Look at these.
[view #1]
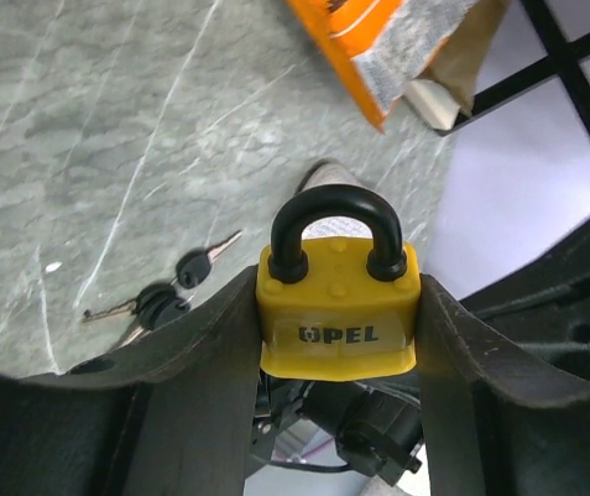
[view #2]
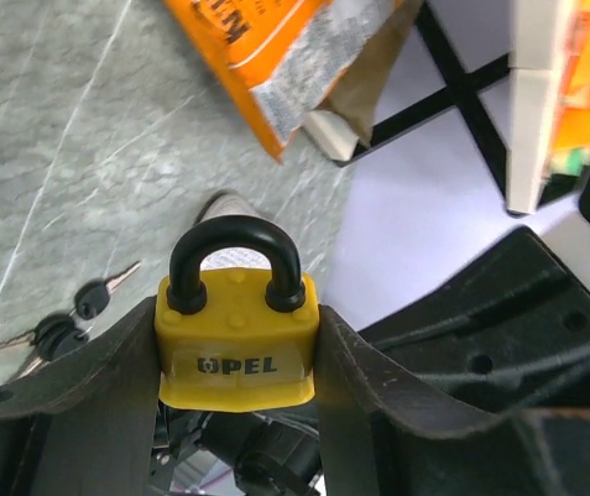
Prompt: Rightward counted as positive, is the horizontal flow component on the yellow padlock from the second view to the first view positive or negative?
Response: Positive

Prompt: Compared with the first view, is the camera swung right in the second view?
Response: Yes

